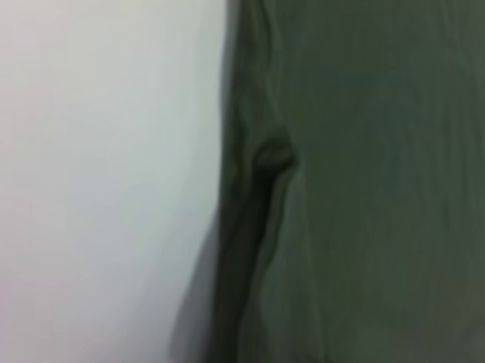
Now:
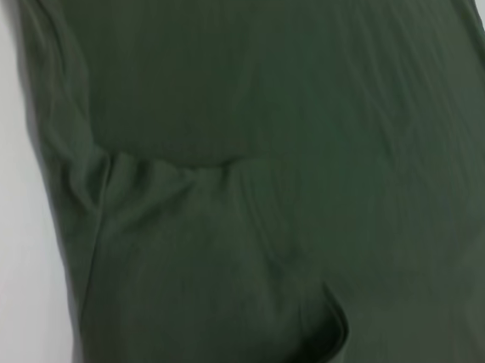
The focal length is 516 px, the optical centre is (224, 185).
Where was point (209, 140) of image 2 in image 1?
[336, 154]
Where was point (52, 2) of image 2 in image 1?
[269, 8]
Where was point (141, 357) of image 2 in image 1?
[256, 296]
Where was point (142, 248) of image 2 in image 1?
[275, 215]
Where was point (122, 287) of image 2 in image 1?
[257, 238]
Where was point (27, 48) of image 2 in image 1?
[245, 35]
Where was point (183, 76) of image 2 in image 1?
[332, 97]
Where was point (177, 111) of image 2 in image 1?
[322, 122]
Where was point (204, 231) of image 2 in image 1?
[316, 222]
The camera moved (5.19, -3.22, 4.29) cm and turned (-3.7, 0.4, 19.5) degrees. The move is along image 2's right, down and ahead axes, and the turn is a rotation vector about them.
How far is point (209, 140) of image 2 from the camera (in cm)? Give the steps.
Match in image 1: (336, 154)
Lens distortion: small
With the camera's turn undone = (336, 154) rotated by (3.7, -0.4, -19.5) degrees = (311, 86)
Parallax in x = 311 − 209 = 102 px
Pixels from centre = 311 − 224 = 87 px
Depth = (focal length × move right − pixels from centre × move ahead) / parallax = (516 × 5.19 − 87 × 4.29) / 102 = (2678.04 − 373.23) / 102 = 2304.81 / 102 = 22.6 cm
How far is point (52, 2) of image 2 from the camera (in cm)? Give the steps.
Match in image 1: (269, 8)
Lens distortion: small
With the camera's turn undone = (269, 8) rotated by (3.7, -0.4, -19.5) degrees = (198, -34)
Parallax in x = 198 − 52 = 146 px
Pixels from centre = 198 − 224 = -26 px
Depth = (focal length × move right − pixels from centre × move ahead) / parallax = (516 × 5.19 − (-26) × 4.29) / 146 = (2678.04 − (-111.54)) / 146 = 2789.58 / 146 = 19.1 cm
